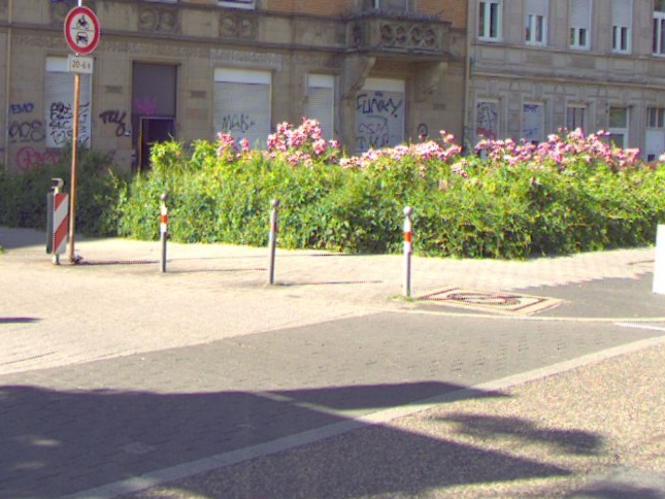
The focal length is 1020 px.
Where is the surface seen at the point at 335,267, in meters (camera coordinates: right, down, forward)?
(0.00, 0.21, 13.07)

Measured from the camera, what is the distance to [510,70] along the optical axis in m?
31.8

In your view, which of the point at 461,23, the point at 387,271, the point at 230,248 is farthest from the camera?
the point at 461,23

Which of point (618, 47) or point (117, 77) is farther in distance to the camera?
point (618, 47)

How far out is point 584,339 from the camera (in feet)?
29.9

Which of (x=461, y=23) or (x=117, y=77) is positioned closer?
(x=117, y=77)

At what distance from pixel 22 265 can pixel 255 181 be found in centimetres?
517

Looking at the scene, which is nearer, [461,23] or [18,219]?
[18,219]

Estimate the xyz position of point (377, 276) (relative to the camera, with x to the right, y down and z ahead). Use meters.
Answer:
(0.48, 0.29, 12.34)

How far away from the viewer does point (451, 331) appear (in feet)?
30.1

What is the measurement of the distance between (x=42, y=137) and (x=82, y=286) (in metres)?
13.4

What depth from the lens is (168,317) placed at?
9.16 metres

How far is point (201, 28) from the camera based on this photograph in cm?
2526

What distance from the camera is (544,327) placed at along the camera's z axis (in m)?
9.64

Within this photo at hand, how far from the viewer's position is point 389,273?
12.6 metres

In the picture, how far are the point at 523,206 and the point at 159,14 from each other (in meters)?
12.1

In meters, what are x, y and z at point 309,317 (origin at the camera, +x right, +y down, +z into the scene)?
(-0.23, 0.58, 9.52)

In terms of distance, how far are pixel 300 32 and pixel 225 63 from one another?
2314 millimetres

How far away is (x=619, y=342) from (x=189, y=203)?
842 centimetres

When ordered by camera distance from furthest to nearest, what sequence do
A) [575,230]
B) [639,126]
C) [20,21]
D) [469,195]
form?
1. [639,126]
2. [20,21]
3. [575,230]
4. [469,195]

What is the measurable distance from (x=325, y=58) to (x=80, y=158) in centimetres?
981

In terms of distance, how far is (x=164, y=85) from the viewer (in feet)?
82.2

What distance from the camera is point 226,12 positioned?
2564 centimetres
